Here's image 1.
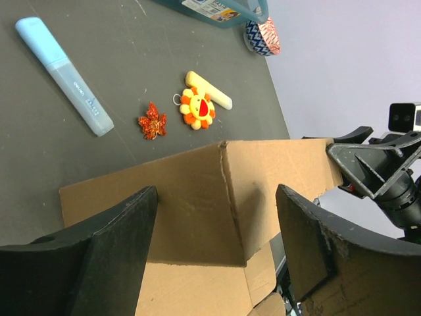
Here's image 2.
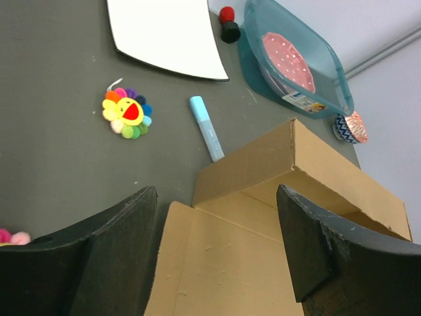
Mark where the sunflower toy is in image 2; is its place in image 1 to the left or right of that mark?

right

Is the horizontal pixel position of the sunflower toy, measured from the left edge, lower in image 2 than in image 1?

yes

